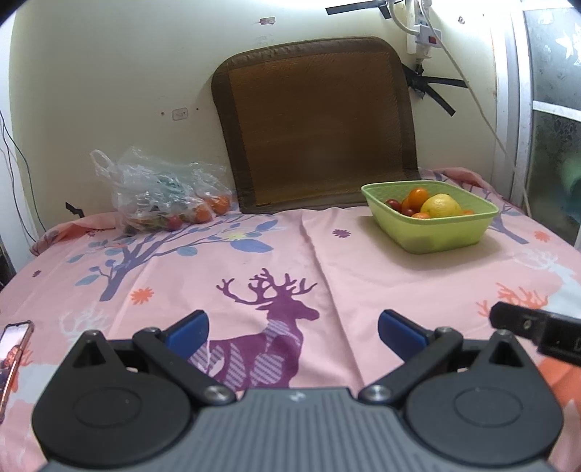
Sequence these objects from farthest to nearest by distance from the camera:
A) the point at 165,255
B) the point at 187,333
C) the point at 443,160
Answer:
the point at 443,160 > the point at 165,255 > the point at 187,333

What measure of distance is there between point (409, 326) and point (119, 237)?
522 millimetres

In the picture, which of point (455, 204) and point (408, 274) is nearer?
point (408, 274)

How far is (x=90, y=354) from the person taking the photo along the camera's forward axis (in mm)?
69

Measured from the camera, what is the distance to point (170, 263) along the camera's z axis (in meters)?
0.339

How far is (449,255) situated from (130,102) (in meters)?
0.630

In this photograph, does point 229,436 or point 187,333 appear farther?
point 187,333

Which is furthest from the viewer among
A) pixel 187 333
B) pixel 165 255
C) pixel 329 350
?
pixel 165 255

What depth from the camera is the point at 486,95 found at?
0.454m

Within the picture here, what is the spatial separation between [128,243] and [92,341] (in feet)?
1.360

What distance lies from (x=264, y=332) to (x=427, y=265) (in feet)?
0.642

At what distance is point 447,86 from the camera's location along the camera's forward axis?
450 mm

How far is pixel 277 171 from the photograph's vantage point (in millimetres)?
511

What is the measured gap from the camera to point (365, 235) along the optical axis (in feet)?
1.188

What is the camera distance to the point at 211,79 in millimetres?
425

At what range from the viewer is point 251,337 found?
8.56 inches

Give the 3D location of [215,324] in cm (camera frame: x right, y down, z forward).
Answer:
(-7.5, 6.8, 23.4)

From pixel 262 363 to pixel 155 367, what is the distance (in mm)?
136

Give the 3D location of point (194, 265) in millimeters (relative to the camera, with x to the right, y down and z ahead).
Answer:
(-131, 20, 329)

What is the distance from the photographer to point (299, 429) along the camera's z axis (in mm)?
48

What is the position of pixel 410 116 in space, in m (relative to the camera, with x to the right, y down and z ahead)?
(0.231, -0.272, 0.469)

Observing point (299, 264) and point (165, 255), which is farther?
point (165, 255)

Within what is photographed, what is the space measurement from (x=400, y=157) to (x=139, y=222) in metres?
0.526
